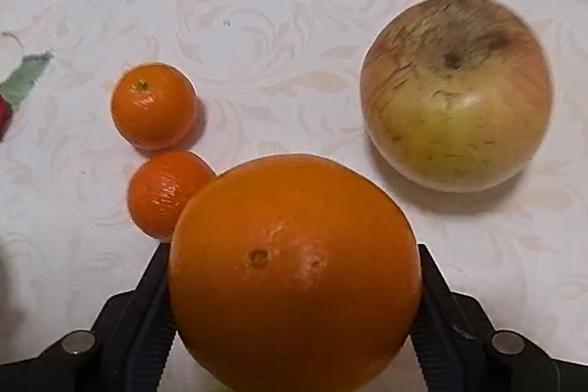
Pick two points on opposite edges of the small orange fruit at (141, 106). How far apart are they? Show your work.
Physical size ≈ 3.7 cm
Edges: (110, 106), (197, 106)
Apparent size = 197 - 110 = 87 px
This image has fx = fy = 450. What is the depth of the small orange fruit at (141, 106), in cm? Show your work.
Distance from the camera = focal length * physical size / apparent size = 450 * 3.7 / 87 = 19.1 cm
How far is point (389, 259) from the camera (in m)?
0.09
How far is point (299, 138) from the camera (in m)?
0.19
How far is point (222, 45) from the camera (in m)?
0.22
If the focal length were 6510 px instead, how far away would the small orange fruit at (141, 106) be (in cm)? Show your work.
Distance from the camera = focal length * physical size / apparent size = 6510 * 3.7 / 87 = 276.9 cm
